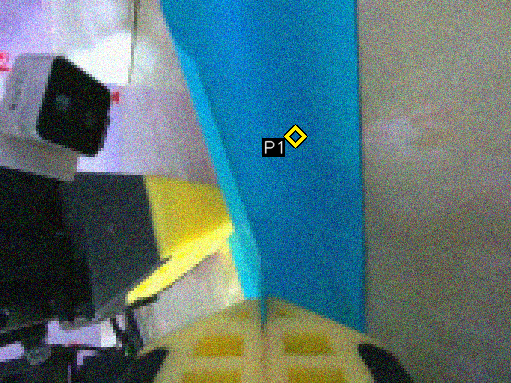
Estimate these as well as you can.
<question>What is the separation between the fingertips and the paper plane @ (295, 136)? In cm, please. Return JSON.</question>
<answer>{"answer_cm": 5.4}</answer>
